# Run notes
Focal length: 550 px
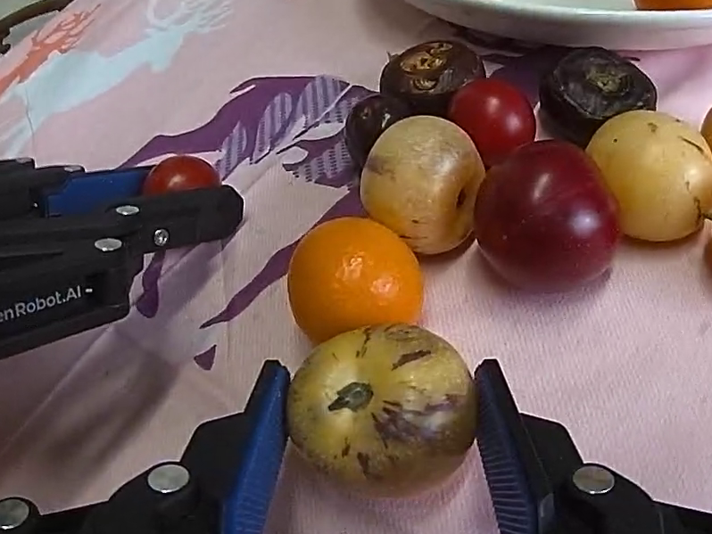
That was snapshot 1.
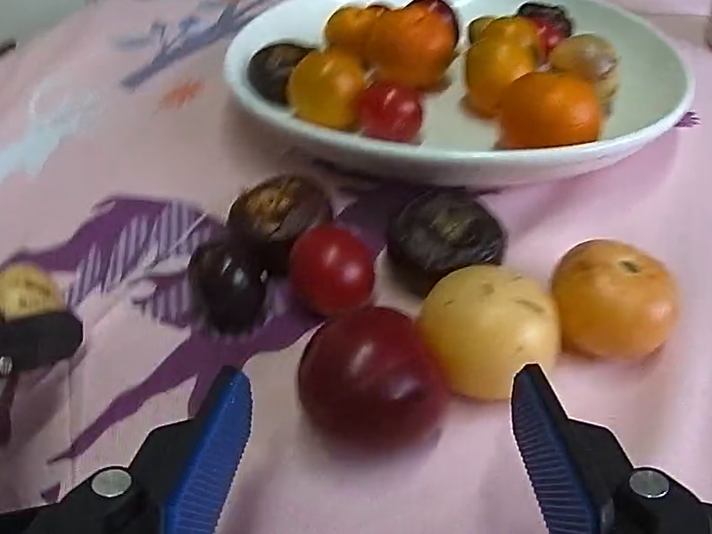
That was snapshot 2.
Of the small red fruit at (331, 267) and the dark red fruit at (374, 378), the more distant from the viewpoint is the small red fruit.
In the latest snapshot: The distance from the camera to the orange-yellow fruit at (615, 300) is 152 mm.
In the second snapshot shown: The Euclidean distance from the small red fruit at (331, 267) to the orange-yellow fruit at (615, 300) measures 88 mm.
